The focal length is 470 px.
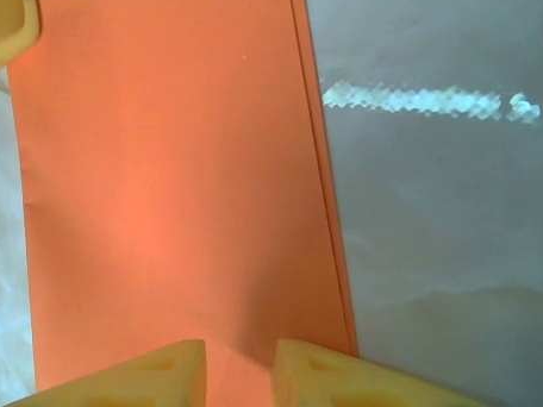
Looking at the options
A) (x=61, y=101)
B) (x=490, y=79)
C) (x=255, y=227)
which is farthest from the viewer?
(x=61, y=101)

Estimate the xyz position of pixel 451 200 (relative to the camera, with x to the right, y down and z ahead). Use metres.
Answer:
(0.027, 0.000, 0.071)

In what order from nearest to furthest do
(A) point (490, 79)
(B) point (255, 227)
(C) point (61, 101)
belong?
(A) point (490, 79)
(B) point (255, 227)
(C) point (61, 101)

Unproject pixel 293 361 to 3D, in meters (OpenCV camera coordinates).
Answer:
(0.004, 0.027, 0.081)

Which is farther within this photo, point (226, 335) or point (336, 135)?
point (226, 335)

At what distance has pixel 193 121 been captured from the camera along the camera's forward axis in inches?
3.70

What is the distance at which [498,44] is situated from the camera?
0.06 meters

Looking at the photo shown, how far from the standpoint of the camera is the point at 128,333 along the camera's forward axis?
121 millimetres

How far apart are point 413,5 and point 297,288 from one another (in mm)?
52

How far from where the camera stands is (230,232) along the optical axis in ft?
0.31

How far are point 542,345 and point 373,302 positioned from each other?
0.081ft

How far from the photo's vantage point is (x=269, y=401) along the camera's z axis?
9.9 cm

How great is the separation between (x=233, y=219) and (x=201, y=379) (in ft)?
0.10

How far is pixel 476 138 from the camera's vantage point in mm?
67

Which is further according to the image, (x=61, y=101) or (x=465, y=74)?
(x=61, y=101)

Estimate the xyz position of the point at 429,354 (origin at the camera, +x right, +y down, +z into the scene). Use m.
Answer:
(0.025, 0.024, 0.078)

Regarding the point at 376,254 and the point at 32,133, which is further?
the point at 32,133

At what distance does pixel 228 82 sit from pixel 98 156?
0.04 metres

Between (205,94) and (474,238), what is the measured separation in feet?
0.18

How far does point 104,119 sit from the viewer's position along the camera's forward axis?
10.9cm

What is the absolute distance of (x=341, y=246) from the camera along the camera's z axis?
0.08m

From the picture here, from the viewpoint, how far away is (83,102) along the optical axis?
112mm

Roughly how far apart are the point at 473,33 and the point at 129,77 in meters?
0.07
